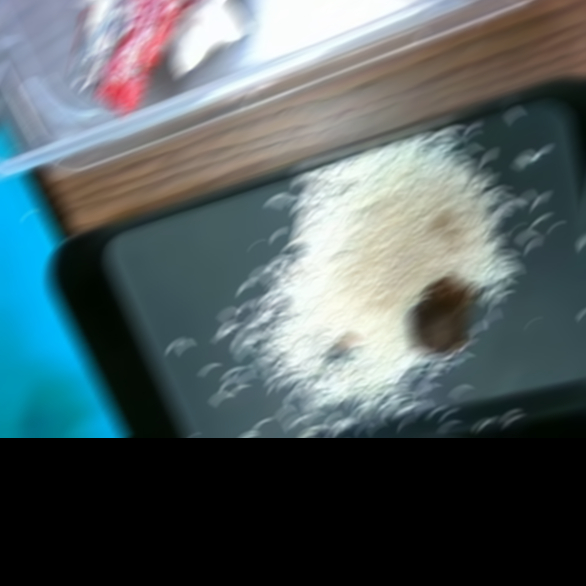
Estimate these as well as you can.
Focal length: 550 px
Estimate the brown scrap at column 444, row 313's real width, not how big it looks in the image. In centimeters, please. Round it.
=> 3 centimeters.
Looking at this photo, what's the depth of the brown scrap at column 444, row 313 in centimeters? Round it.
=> 28 centimeters.
